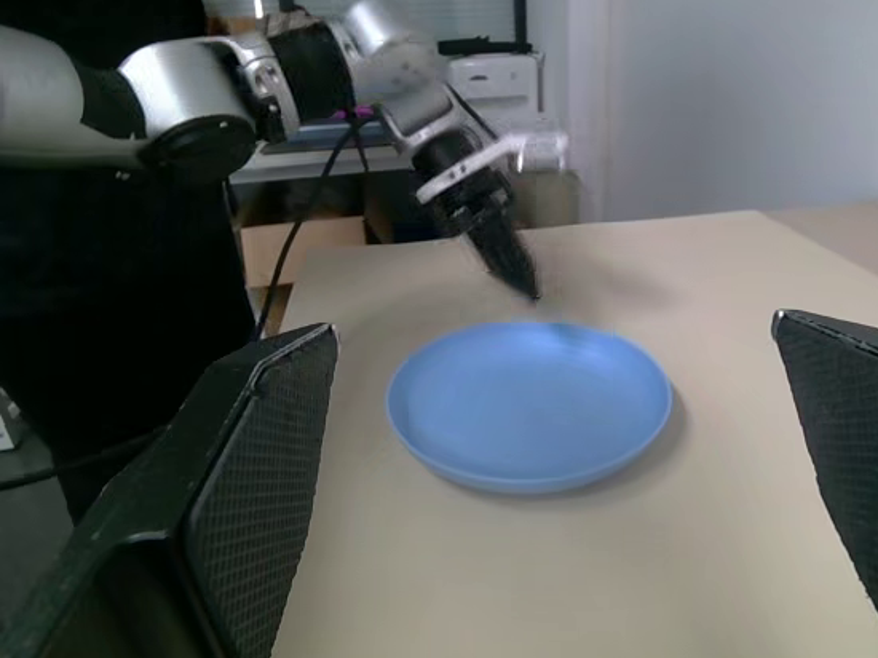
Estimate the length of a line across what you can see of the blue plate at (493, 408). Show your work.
Actual size ~ 16.7 cm
Edge pixels: (388, 408), (669, 408)
Size in pixels = 669 - 388 = 281 px
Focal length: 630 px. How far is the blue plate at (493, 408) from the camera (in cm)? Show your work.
Depth = focal length * actual size / size in pixels = 630 * 16.7 / 281 = 37.4 cm
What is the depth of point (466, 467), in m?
0.344
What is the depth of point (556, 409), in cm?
39.1
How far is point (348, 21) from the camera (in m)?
0.421
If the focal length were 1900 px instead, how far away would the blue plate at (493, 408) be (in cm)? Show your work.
Depth = focal length * actual size / size in pixels = 1900 * 16.7 / 281 = 112.9 cm
